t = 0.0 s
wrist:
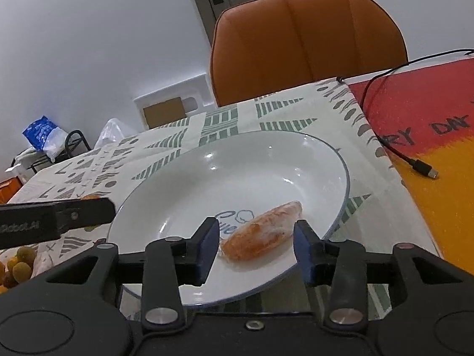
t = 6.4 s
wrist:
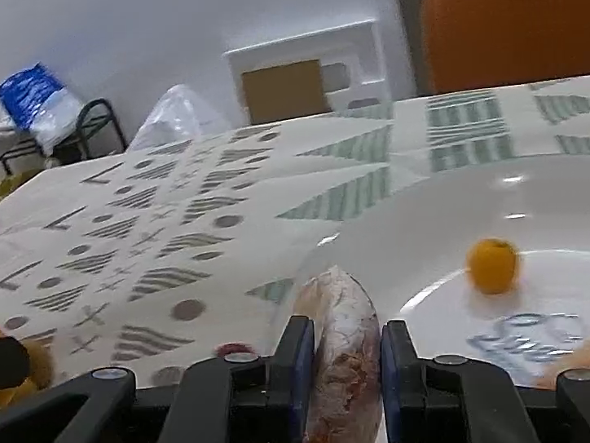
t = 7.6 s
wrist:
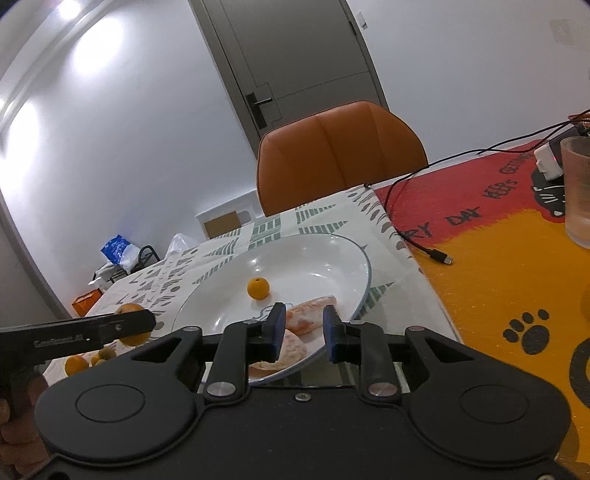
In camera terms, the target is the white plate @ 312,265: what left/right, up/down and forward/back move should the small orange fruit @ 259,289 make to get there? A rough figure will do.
Right: 6 cm, up: 3 cm and forward: 1 cm
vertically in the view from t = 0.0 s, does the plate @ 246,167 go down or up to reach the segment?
Down
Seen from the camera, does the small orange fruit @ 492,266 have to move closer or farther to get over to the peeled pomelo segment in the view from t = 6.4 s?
Closer
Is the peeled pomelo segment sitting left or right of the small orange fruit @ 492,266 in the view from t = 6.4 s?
Left
